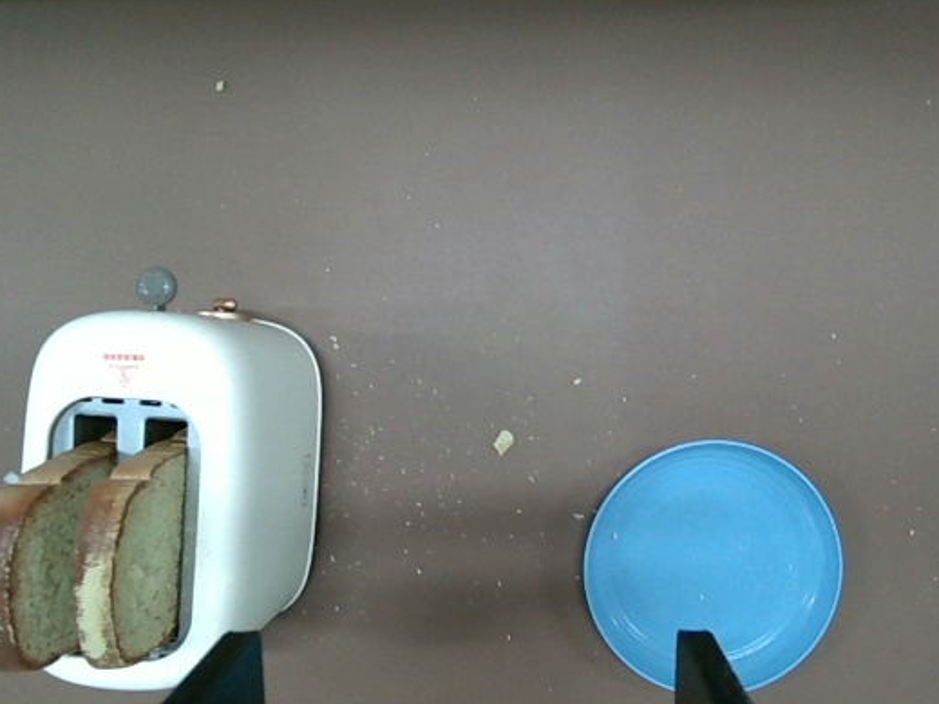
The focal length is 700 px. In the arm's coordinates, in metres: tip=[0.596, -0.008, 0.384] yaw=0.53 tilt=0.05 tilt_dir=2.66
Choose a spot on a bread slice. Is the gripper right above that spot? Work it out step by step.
Bread slice: at (26, 534)
Where the gripper would land: (517, 436)
Error right in the picture ~ -0.232 m
Error up in the picture ~ -0.016 m
Picture right, in the arm's axes = (cos(yaw), sin(yaw)) = (cos(0.53), sin(0.53)) = (0.863, 0.506)
Picture up, in the arm's axes = (-sin(yaw), cos(yaw)) = (-0.506, 0.863)
Move = error right * picture right + error up * picture up = -0.232 * (0.863, 0.506) + (-0.016) * (-0.506, 0.863) = (-0.192, -0.131) m
Target = tip + move = (0.596, -0.008) + (-0.192, -0.131) = (0.404, -0.139) m
Length of the move = sqrt((-0.192)**2 + (-0.131)**2) = 0.232 m
Lined up (within 0.02 m)? 0.232 >= 0.02, so no
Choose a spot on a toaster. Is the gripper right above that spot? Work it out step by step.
Toaster: at (227, 377)
Where the gripper would land: (517, 436)
Error right in the picture ~ -0.161 m
Error up in the picture ~ 0.056 m
Picture right, in the arm's axes = (cos(yaw), sin(yaw)) = (cos(0.53), sin(0.53)) = (0.863, 0.506)
Picture up, in the arm's axes = (-sin(yaw), cos(yaw)) = (-0.506, 0.863)
Move = error right * picture right + error up * picture up = -0.161 * (0.863, 0.506) + 0.056 * (-0.506, 0.863) = (-0.167, -0.033) m
Target = tip + move = (0.596, -0.008) + (-0.167, -0.033) = (0.429, -0.041) m
Length of the move = sqrt((-0.167)**2 + (-0.033)**2) = 0.170 m
Lined up (within 0.02 m)? 0.170 >= 0.02, so no
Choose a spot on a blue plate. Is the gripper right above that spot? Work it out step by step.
Blue plate: at (717, 540)
Where the gripper would land: (517, 436)
Error right in the picture ~ 0.155 m
Error up in the picture ~ -0.085 m
Picture right, in the arm's axes = (cos(yaw), sin(yaw)) = (cos(0.53), sin(0.53)) = (0.863, 0.506)
Picture up, in the arm's axes = (-sin(yaw), cos(yaw)) = (-0.506, 0.863)
Move = error right * picture right + error up * picture up = 0.155 * (0.863, 0.506) + (-0.085) * (-0.506, 0.863) = (0.177, 0.005) m
Target = tip + move = (0.596, -0.008) + (0.177, 0.005) = (0.773, -0.003) m
Length of the move = sqrt(0.177**2 + 0.005**2) = 0.177 m
Lined up (within 0.02 m)? 0.177 >= 0.02, so no
